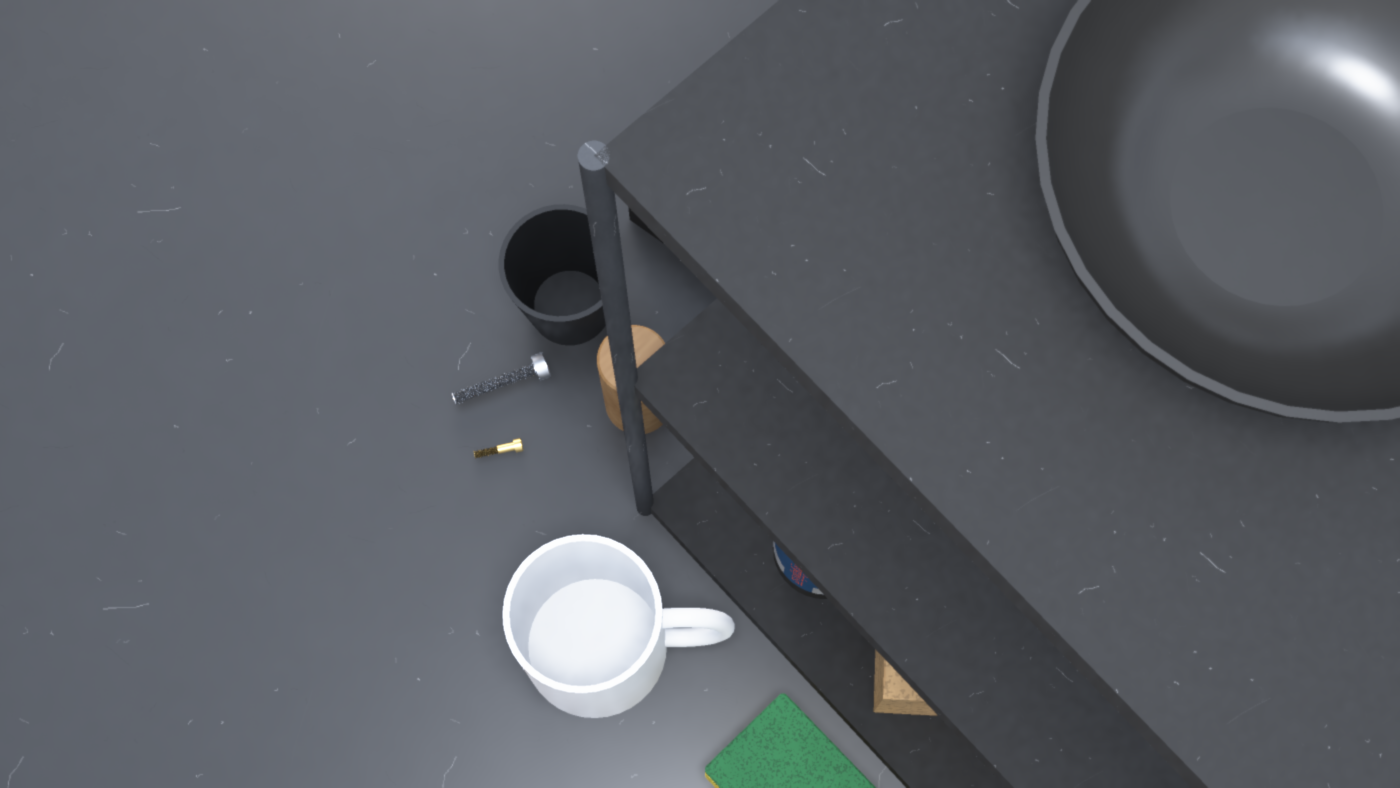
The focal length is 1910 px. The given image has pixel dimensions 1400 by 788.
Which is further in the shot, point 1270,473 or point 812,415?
point 812,415

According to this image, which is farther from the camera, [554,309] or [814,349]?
[554,309]

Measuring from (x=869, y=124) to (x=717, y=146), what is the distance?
1.89 inches

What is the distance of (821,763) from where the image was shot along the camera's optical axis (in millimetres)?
1002

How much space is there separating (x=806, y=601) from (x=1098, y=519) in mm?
493

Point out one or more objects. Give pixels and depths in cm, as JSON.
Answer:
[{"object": "bolt", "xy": [501, 449], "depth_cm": 107.9}, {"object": "mug", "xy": [597, 625], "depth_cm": 105.4}]

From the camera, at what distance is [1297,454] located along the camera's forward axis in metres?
0.567

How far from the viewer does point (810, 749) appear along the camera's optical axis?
3.294ft

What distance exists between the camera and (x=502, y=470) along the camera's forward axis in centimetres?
108.2

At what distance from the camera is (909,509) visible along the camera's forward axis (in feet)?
2.663

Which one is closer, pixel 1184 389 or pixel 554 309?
pixel 1184 389

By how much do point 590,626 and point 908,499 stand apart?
295mm

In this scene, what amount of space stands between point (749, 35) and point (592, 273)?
50.6 cm

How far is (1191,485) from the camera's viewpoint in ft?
1.854

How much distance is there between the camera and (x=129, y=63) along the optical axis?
45.40 inches

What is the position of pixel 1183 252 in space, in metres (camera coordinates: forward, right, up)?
(0.581, 0.147, 0.043)

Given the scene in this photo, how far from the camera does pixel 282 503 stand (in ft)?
3.536

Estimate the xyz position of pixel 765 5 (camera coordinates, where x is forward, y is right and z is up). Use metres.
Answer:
(1.162, 0.040, 0.236)
